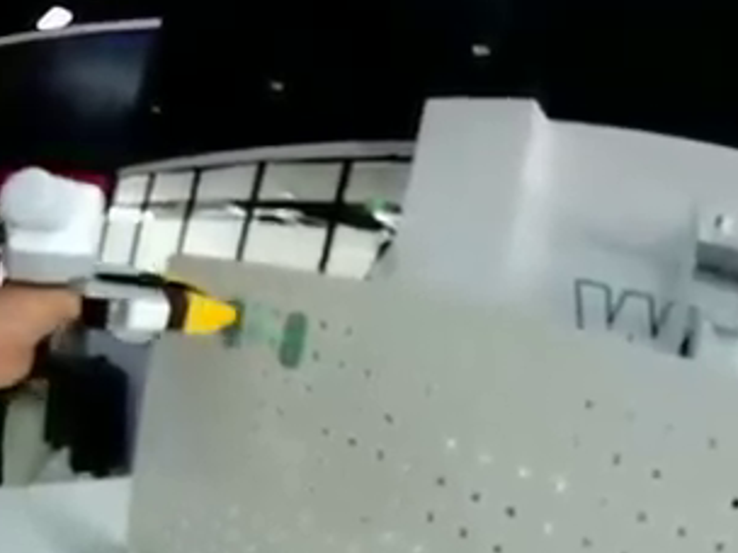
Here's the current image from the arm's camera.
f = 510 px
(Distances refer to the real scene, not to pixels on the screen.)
Question: Based on this photo, what's the distance between the spot at <394, 396> and the spot at <506, 520>?
Answer: 11.3 centimeters.

Question: Report the depth value at the green hook located at <292, 335>.
Answer: 40.8 centimeters.

Question: Camera-to-spot at <578, 474> range?
Answer: 26.1 centimeters.

Question: Estimate how far from the lens the spot at <324, 445> is.
Answer: 36.9 centimeters.

Question: Along the viewing direction, how far away is the plate located at <508, 549>?
Answer: 27.2 centimeters.

Question: Tell me the distance between the plate located at <508, 549> and the green hook located at <292, 335>.
Answer: 23.2 centimeters.

Question: How far apart, point to point, are the spot at <324, 445> and the spot at <49, 3>?
Answer: 380.4 centimeters.

Question: Find the depth of the spot at <603, 161>.
Answer: 272.8 centimeters.

